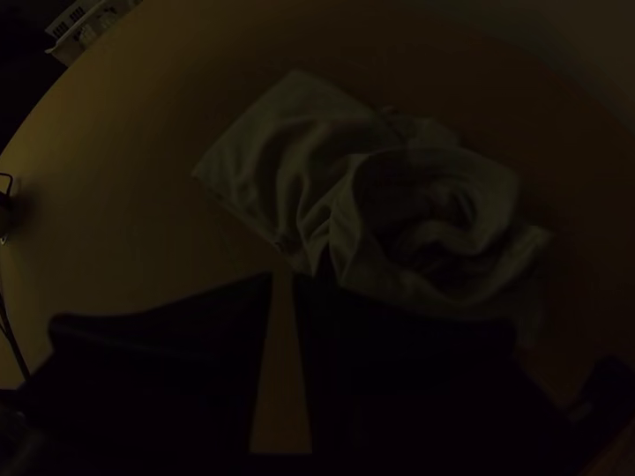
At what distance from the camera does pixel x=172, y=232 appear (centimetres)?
approx. 27 centimetres
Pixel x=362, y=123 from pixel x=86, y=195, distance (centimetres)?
approx. 34 centimetres
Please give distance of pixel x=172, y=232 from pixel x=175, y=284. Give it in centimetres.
approx. 5 centimetres
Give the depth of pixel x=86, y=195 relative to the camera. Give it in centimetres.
approx. 30 centimetres
